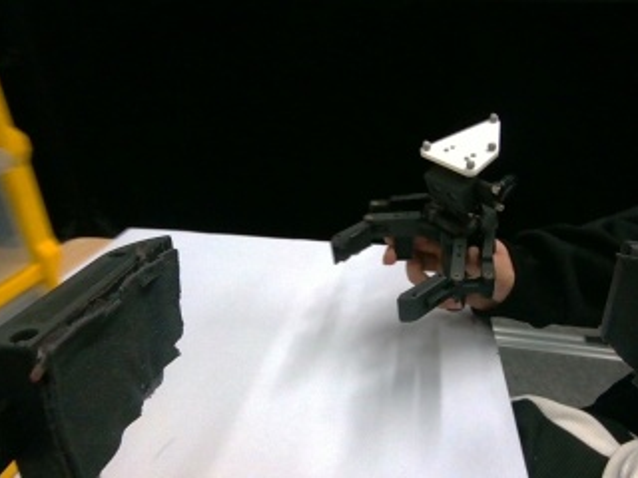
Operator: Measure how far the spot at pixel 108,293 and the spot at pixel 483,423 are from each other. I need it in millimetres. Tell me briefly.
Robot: About 327 mm apart.
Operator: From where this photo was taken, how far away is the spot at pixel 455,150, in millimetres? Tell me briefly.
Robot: The spot at pixel 455,150 sits about 342 mm away.
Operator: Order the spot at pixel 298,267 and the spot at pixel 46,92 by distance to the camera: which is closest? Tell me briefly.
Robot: That would be the spot at pixel 298,267.
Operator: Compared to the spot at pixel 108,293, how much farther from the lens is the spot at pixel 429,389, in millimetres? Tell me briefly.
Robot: by 285 mm
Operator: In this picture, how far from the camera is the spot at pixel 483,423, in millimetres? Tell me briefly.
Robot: That's 324 mm.
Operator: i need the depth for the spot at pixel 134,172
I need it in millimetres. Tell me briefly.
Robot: Around 1021 mm.
